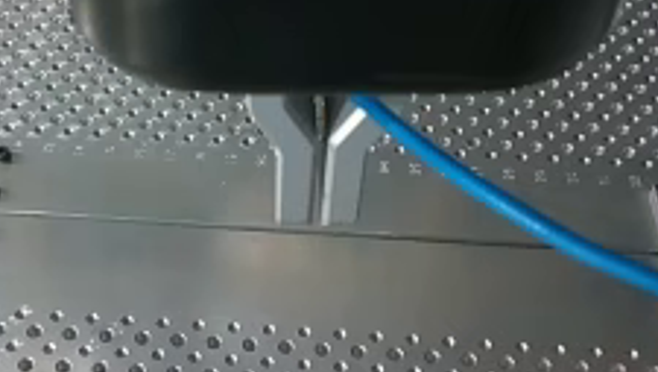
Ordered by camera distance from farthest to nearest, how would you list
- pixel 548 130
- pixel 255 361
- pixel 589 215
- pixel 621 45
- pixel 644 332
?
pixel 621 45 → pixel 548 130 → pixel 589 215 → pixel 644 332 → pixel 255 361

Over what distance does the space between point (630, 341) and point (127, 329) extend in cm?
28.1

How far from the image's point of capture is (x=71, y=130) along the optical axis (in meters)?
0.58

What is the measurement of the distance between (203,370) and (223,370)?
11 millimetres

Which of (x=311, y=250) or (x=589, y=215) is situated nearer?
(x=311, y=250)

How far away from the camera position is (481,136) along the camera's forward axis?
0.61 m

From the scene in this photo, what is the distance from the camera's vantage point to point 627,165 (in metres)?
0.60

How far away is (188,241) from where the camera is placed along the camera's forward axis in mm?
531

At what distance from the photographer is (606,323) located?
52.3 cm

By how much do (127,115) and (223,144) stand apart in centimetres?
7.0

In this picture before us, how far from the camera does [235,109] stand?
1.985 ft

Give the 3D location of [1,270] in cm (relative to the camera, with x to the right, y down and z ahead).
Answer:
(-19.1, 5.0, 50.6)

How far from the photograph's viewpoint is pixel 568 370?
502mm

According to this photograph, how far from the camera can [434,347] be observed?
1.648 feet

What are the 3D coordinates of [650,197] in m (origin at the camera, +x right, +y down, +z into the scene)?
(0.202, 0.007, 0.584)

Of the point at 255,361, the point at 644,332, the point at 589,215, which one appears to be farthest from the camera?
the point at 589,215

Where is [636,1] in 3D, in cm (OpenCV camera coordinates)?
(23.6, -14.3, 70.9)

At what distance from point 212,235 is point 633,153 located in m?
0.28

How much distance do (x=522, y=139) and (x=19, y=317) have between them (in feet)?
1.12

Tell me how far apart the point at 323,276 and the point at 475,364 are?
0.10 m

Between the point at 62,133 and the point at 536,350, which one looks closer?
the point at 536,350

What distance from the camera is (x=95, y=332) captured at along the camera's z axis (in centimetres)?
48.7

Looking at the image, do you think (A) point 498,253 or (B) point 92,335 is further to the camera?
(A) point 498,253
